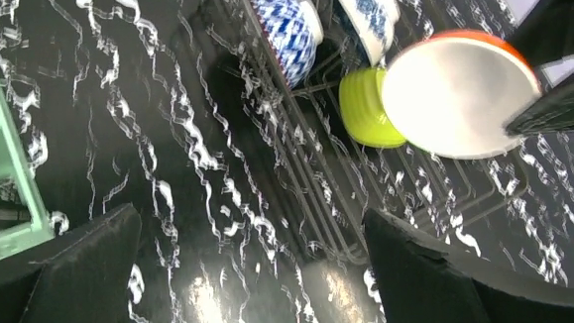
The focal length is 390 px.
> Euclidean distance, fingertips → the lime green bowl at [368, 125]?
1: 165 millimeters 2: 343 millimeters
2
